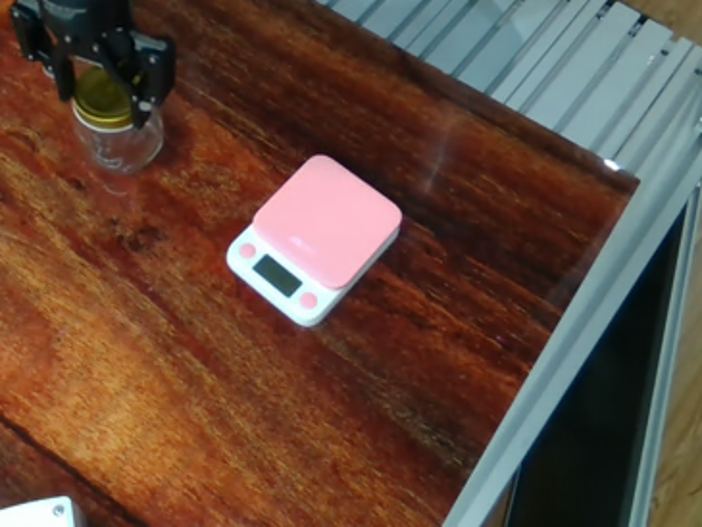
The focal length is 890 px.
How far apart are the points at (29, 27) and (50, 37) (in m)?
0.032
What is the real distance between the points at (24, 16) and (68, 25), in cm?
7.5
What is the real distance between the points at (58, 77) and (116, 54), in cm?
8.1
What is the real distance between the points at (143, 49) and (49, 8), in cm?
7.9
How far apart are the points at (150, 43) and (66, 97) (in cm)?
12.4
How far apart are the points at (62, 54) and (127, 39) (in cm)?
6.9
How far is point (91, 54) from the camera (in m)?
0.711
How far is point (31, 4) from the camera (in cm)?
72.9
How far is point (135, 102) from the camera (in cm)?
74.4
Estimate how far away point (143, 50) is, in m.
0.704
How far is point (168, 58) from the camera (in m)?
0.712
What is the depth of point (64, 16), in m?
0.663
